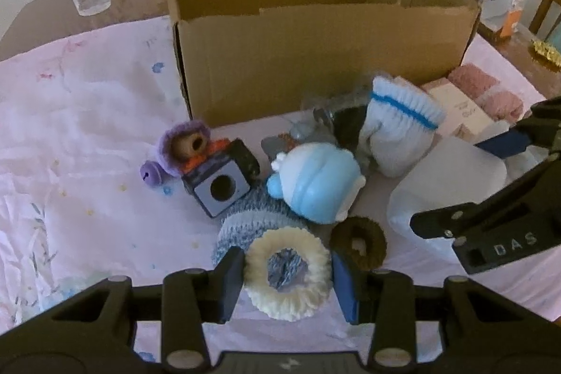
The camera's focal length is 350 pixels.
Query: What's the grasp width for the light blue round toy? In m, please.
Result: 0.053
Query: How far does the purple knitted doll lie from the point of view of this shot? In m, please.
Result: 0.249
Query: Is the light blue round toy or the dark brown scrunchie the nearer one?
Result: light blue round toy
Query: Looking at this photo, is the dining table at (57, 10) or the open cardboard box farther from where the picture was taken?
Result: dining table
